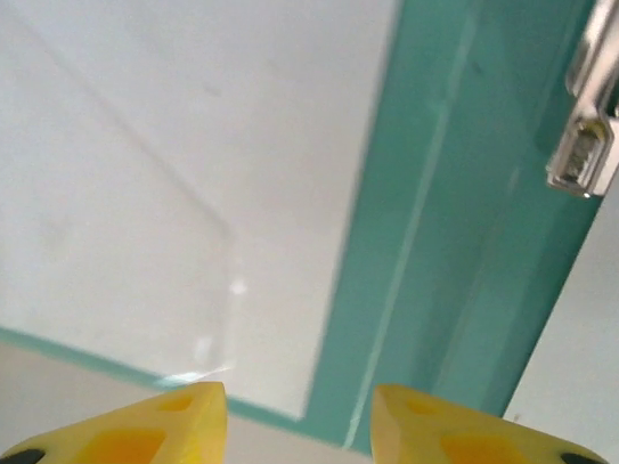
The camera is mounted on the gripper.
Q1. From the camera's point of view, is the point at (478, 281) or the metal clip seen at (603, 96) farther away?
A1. The point at (478, 281).

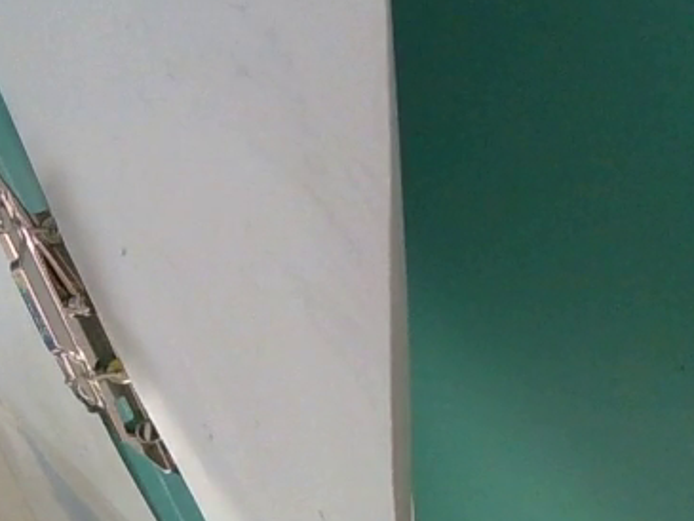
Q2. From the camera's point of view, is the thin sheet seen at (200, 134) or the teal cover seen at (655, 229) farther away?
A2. The thin sheet.

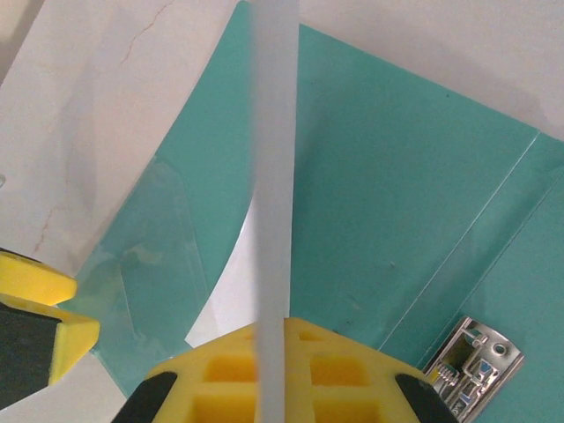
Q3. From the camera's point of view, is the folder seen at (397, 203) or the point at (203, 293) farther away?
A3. The point at (203, 293).

